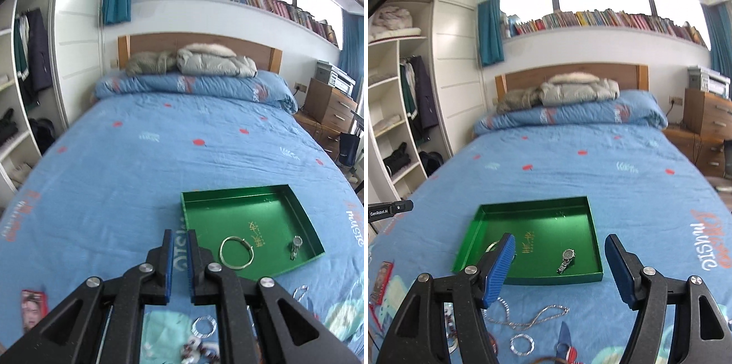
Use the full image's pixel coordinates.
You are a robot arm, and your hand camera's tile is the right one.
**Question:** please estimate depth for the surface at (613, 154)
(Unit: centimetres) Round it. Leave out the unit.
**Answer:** 72

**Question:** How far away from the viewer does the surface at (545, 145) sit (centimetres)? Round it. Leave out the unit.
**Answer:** 89

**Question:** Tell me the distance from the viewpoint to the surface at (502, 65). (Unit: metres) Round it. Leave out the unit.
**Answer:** 1.54

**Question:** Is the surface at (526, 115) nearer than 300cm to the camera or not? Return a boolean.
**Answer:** True

